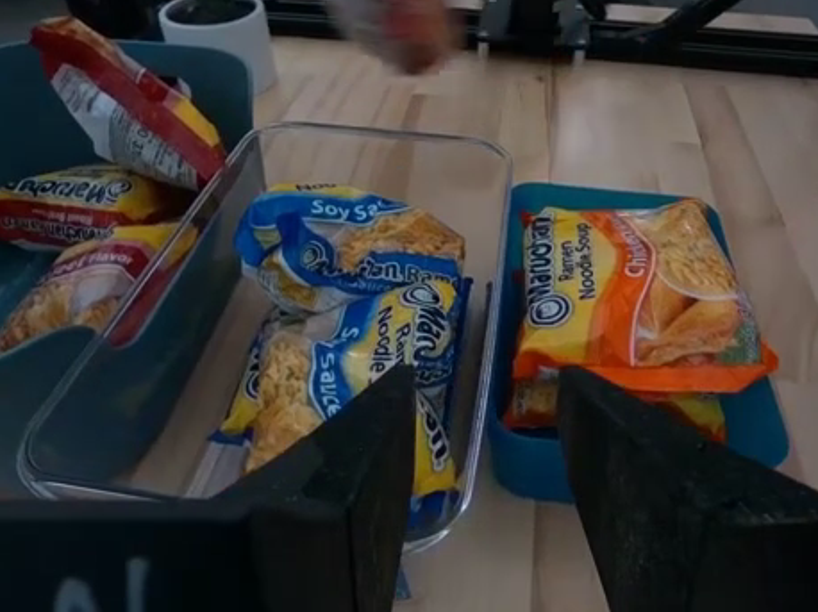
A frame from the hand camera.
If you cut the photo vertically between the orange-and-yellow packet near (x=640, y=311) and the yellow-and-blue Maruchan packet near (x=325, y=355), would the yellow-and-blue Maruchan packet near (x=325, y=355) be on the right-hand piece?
no
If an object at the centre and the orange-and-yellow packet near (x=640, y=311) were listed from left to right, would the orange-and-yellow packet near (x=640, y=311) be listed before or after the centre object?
after
